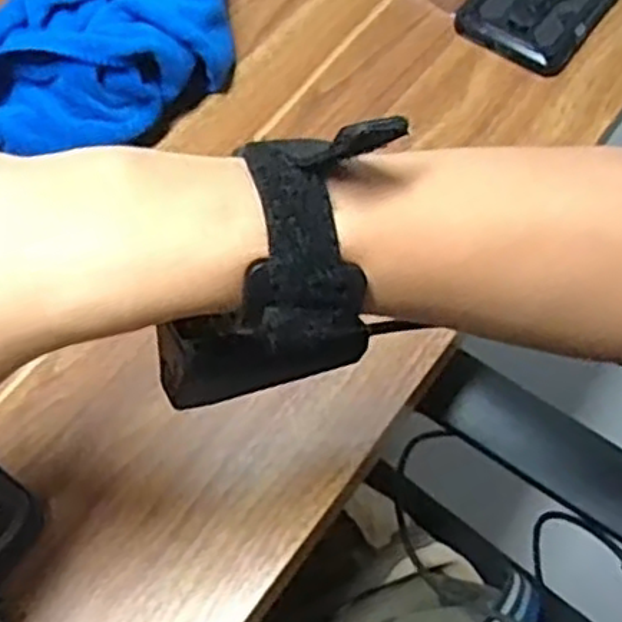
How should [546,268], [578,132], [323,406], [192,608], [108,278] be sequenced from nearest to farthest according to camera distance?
1. [108,278]
2. [546,268]
3. [192,608]
4. [323,406]
5. [578,132]

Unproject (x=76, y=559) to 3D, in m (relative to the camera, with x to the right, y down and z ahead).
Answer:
(-0.113, 0.120, 0.429)

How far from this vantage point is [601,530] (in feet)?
1.678

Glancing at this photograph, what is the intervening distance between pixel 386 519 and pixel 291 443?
7.53 inches

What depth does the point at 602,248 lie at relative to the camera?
10.28 inches

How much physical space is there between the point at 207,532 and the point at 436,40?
350 mm

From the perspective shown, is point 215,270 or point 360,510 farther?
point 360,510

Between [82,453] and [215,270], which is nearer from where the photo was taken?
[215,270]

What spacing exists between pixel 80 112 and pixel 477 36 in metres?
0.264

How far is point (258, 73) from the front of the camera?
56.4 cm

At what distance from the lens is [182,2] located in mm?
516

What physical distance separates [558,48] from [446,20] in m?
0.078

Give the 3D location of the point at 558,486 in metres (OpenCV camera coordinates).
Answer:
(0.151, 0.107, 0.521)

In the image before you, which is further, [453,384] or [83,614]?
[453,384]

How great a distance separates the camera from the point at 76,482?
1.467ft

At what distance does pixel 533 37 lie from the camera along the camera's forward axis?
55.8 centimetres

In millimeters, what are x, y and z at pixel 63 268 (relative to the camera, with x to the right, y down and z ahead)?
(-65, -11, 232)

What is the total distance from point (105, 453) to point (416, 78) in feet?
0.990

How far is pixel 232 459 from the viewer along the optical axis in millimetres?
445

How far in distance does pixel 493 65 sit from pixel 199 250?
387 mm

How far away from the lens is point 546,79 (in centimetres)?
55.0

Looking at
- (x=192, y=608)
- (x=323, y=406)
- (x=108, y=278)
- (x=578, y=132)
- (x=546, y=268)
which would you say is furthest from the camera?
(x=578, y=132)

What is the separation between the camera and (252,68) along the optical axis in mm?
566
